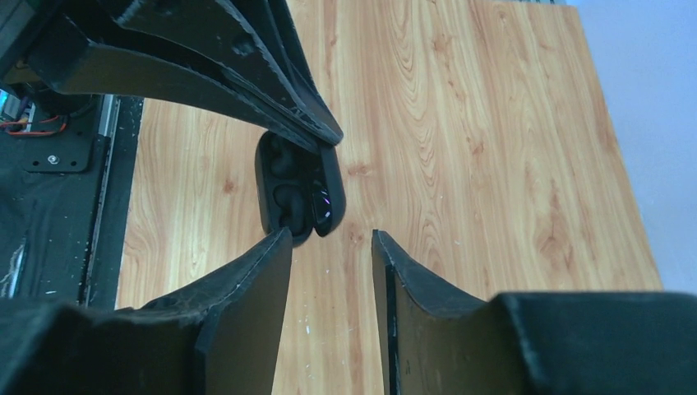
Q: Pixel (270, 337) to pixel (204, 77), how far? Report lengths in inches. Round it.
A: I'd say 4 in.
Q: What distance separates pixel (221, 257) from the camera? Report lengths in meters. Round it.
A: Pixel (221, 257) sits about 0.42 m away.
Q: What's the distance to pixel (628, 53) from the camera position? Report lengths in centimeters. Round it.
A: It's 54 cm away.
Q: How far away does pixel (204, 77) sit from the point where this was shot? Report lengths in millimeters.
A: Maybe 124 mm.
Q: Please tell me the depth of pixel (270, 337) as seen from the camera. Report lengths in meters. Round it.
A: About 0.10 m.
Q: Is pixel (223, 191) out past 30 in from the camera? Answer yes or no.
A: No.
